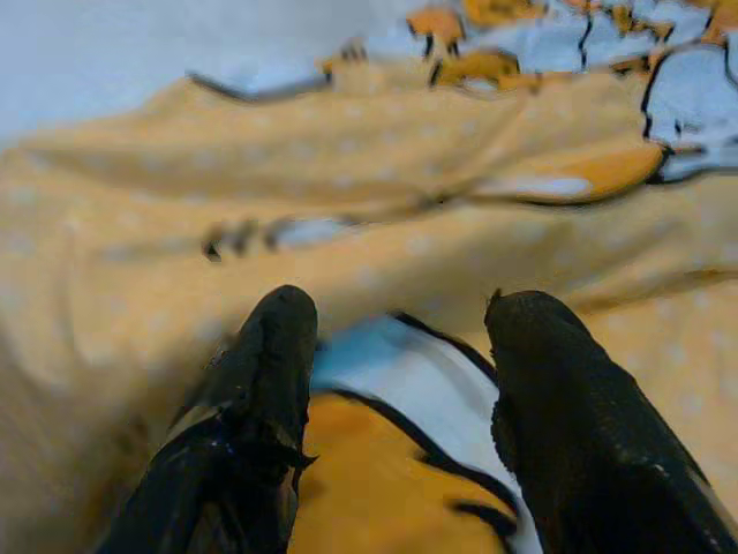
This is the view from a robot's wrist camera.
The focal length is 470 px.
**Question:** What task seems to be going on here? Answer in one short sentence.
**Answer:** The gripper seems to be handling a piece of printed cloth, perhaps to fold or straighten it.

**Question:** Does the point at (179,272) or the point at (649,113) sit farther from the camera? Answer in a sentence.
**Answer:** Of the point at (179,272) and the point at (649,113), the more remote from the camera is the point at (649,113).

**Question:** Could you estimate how far the point at (392,230) is from the camera? Roughly is fine. Answer in a sentence.
**Answer:** The photo places the point at (392,230) at a depth of 0.21 m.

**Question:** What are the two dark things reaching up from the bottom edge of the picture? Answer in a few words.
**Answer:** The gripper's black fingers

**Question:** Range to the point at (663,137)? Roughly is fine. Answer in a sentence.
**Answer:** The distance from the camera to the point at (663,137) is 0.33 m.

**Question:** Of the two, the point at (426,291) and the point at (197,144), which is closest to the camera? Answer in a sentence.
**Answer:** Of the point at (426,291) and the point at (197,144), the camera is closer to the point at (426,291).

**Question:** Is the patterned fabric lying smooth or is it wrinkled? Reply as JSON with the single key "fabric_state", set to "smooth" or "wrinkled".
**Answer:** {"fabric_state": "wrinkled"}

